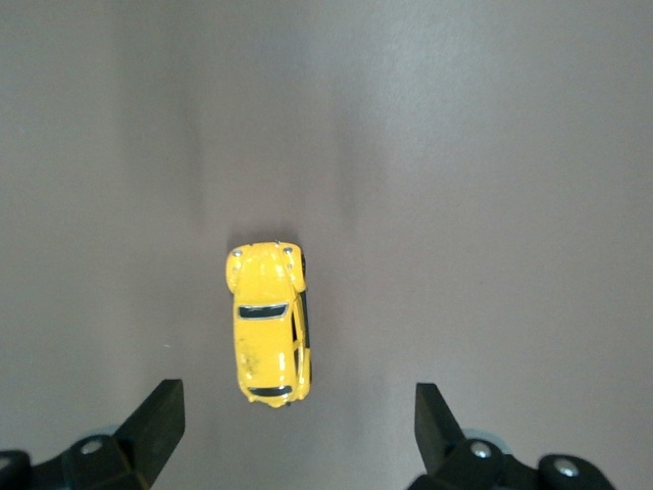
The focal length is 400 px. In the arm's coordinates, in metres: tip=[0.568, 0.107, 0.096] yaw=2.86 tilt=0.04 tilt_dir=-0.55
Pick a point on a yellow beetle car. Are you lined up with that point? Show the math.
Yellow beetle car: pixel (266, 281)
Spot straight below the gripper: (316, 320)
Gap right in the picture ≈ -0.027 m
Gap up in the picture ≈ 0.032 m
Picture right, in the arm's axes = (cos(yaw), sin(yaw)) = (cos(2.86), sin(2.86)) = (-0.961, 0.278)
Picture up, in the arm's axes = (-sin(yaw), cos(yaw)) = (-0.278, -0.961)
Move = gap right * picture right + gap up * picture up = -0.027 * (-0.961, 0.278) + 0.032 * (-0.278, -0.961) = (0.017, -0.038) m
Goal = tip + move = (0.568, 0.107) + (0.017, -0.038) = (0.585, 0.069) m
Distance to move = sqrt(0.017^2 + (-0.038)^2) = 0.042 m
Lined up (within 0.02 m)? 0.042 >= 0.02, so no
